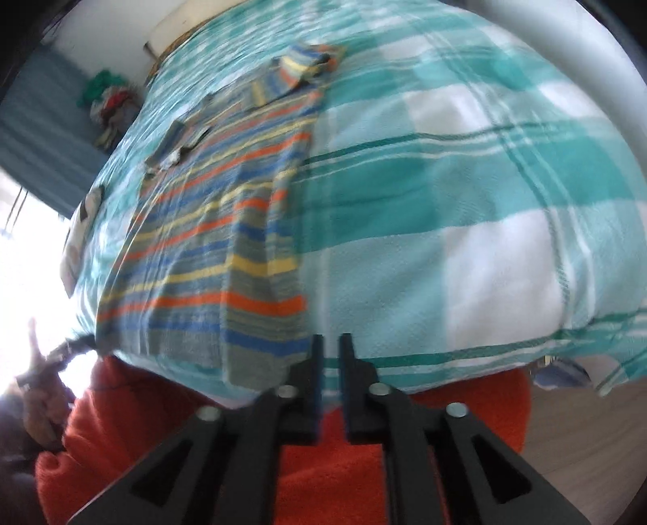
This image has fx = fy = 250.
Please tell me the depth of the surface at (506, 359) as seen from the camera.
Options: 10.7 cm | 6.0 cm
10.7 cm
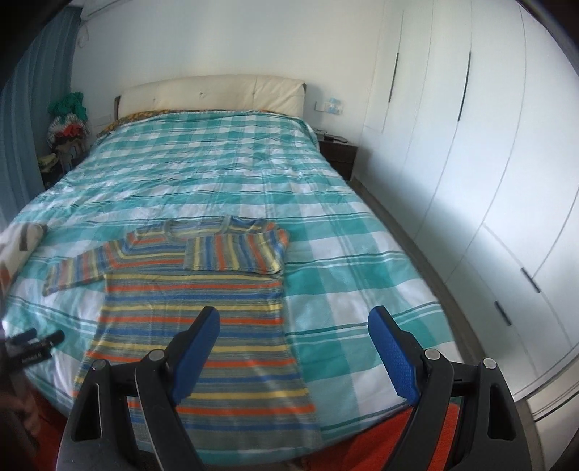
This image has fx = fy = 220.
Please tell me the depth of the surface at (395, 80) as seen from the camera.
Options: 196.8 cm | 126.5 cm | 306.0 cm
126.5 cm
